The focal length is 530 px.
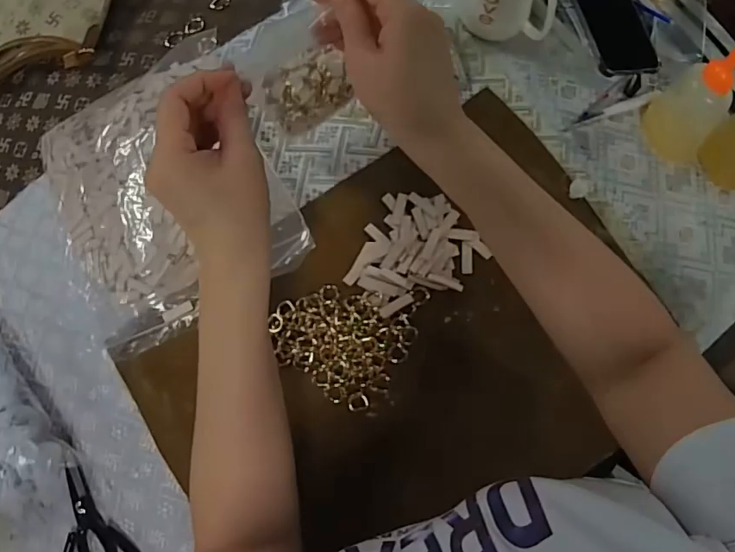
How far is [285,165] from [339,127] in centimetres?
6.5

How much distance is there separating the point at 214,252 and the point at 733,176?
1.724 feet

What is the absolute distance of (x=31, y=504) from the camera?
0.424 metres

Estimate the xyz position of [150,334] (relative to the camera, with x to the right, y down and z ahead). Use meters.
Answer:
(-0.198, 0.056, 0.457)

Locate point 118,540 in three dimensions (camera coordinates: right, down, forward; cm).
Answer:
(-22.9, 25.3, 41.6)

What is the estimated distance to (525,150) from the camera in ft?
1.593

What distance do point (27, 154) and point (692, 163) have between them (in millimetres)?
761

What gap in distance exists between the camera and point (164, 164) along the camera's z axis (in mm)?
294

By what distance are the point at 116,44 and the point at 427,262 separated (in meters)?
0.464

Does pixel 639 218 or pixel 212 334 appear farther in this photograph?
pixel 639 218

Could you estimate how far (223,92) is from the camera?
12.48 inches

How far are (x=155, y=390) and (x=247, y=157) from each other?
24.6 cm

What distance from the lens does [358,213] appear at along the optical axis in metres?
0.480

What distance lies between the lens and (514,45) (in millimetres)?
530

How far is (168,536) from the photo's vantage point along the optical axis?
42.3 centimetres

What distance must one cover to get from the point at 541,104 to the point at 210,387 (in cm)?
41.3

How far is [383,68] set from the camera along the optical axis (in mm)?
302

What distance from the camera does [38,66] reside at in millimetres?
562

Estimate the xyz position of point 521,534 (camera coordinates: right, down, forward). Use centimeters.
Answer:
(8.4, 14.1, 25.7)
